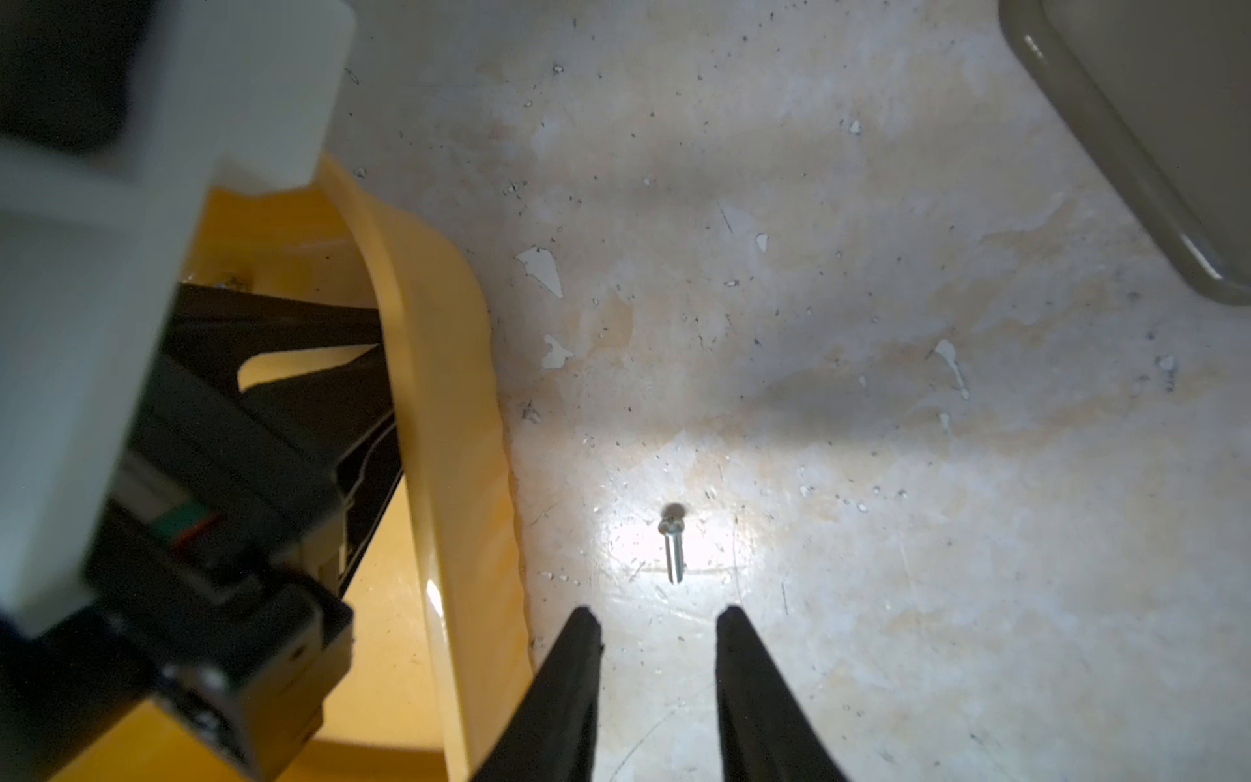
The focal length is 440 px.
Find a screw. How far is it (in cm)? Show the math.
Pixel: (671, 528)
Edge pixels: (671, 515), (671, 582)
Apparent size = 582 - 515 = 67 px
Actual size ~ 2.4 cm
Depth = focal length * actual size / apparent size = 440 * 2.4 / 67 = 15.8 cm
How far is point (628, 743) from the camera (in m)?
0.177
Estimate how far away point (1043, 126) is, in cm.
13.3
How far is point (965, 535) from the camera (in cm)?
15.1
